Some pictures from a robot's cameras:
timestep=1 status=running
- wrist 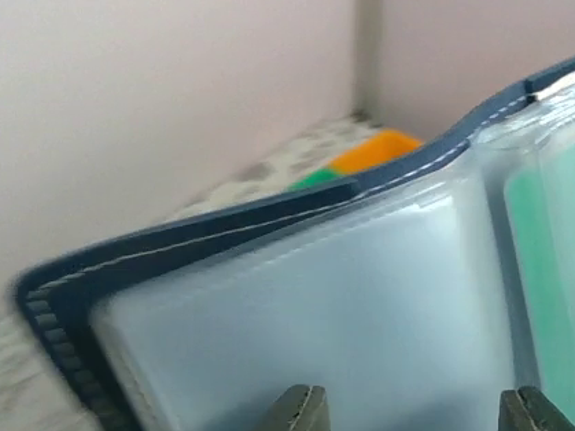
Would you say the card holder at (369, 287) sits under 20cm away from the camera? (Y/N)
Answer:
Y
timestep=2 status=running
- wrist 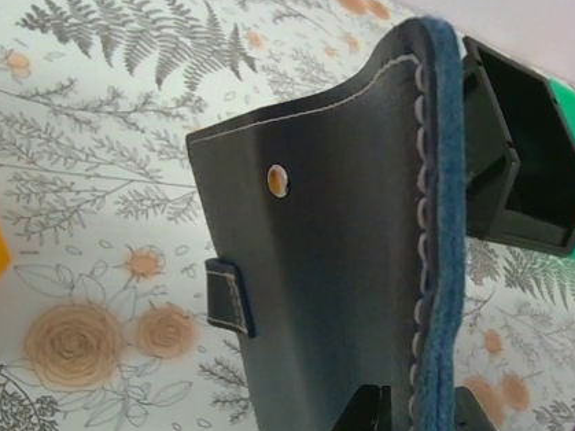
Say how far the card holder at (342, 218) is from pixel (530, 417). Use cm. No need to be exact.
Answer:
38
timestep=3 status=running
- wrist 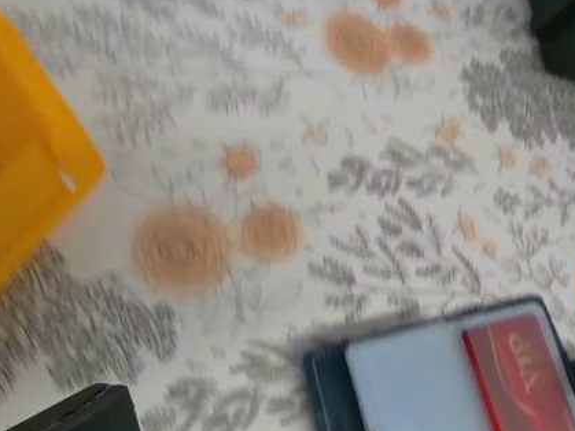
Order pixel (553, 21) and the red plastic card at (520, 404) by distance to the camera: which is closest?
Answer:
red plastic card at (520, 404)
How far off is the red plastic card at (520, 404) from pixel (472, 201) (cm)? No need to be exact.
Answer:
12
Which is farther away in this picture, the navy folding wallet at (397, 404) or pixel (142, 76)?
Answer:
pixel (142, 76)
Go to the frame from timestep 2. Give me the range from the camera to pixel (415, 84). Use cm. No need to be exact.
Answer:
6
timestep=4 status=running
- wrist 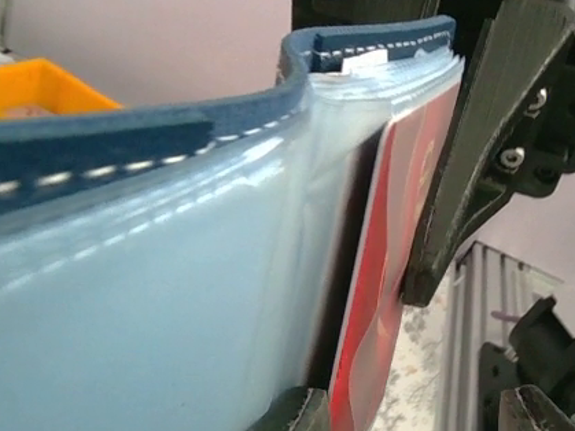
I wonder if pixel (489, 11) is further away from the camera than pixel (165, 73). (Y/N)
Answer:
N
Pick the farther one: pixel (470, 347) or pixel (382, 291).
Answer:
pixel (470, 347)
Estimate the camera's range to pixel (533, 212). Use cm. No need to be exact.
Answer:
79
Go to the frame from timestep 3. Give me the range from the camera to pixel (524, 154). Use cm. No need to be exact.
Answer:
38
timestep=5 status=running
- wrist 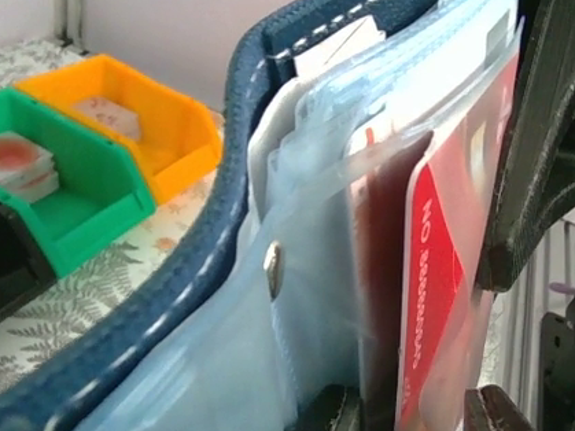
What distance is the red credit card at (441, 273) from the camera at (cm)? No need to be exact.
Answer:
8
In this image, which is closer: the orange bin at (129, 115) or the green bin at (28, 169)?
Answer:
green bin
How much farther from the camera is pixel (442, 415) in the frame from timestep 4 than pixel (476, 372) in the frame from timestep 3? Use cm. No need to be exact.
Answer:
29
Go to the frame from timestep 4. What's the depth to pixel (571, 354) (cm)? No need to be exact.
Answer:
47
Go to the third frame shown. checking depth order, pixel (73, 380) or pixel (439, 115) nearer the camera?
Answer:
pixel (73, 380)
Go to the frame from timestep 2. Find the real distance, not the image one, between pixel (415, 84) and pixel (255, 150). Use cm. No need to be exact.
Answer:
8
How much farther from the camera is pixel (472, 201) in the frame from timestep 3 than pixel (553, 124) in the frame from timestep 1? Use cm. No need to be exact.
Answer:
24
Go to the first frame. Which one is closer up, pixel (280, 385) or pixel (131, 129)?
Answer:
pixel (280, 385)
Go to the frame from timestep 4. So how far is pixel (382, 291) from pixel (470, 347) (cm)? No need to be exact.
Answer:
60
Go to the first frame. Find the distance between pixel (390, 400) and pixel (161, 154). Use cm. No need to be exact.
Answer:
66
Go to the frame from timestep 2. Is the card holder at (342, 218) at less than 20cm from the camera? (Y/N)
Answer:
Y
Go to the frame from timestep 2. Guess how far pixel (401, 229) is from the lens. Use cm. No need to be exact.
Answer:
7
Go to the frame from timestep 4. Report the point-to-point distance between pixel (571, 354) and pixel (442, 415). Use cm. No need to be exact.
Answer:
15
